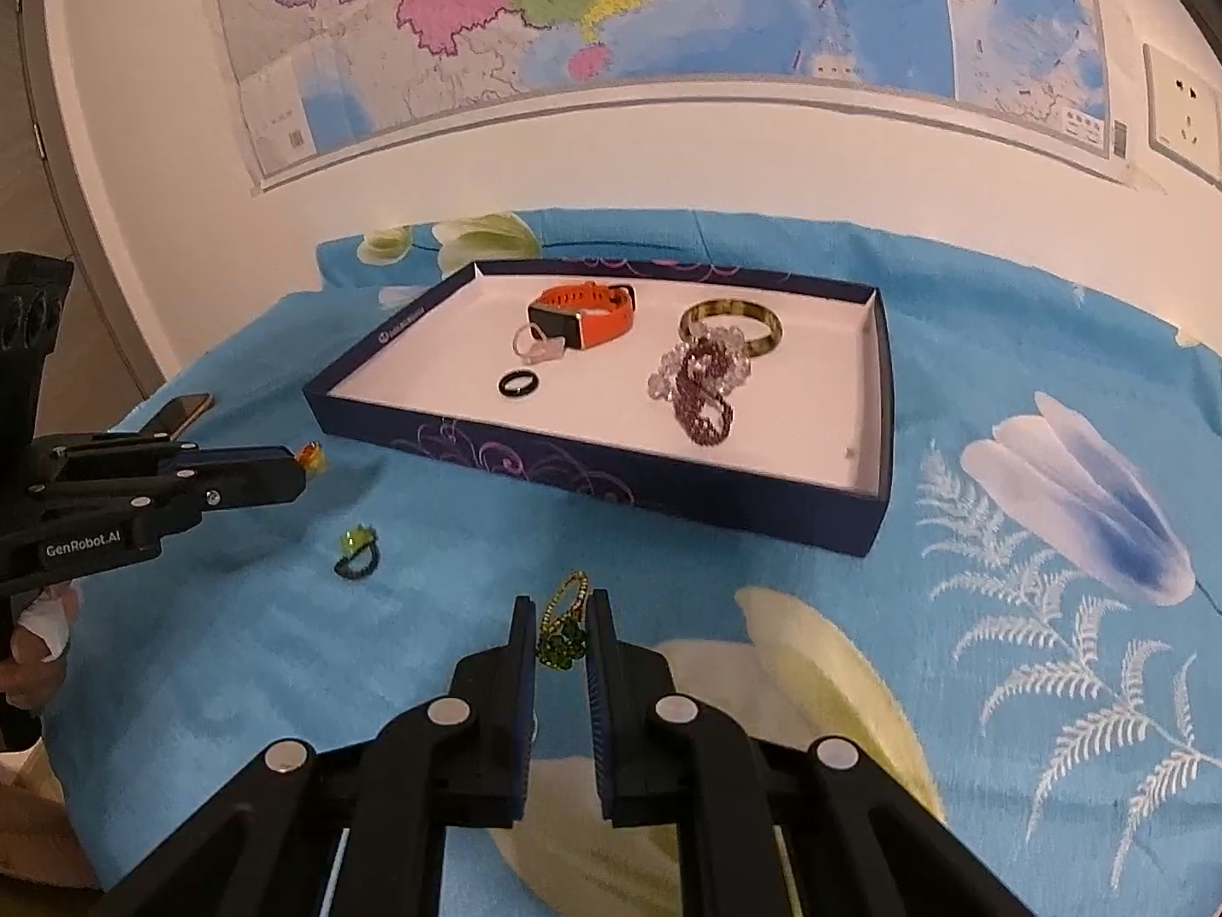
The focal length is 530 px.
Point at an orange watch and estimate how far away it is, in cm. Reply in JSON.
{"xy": [560, 313], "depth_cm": 29.8}
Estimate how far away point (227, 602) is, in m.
0.208
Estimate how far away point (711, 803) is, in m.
0.058
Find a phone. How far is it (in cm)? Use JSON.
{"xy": [180, 413], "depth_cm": 36.1}
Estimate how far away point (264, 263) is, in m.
0.670
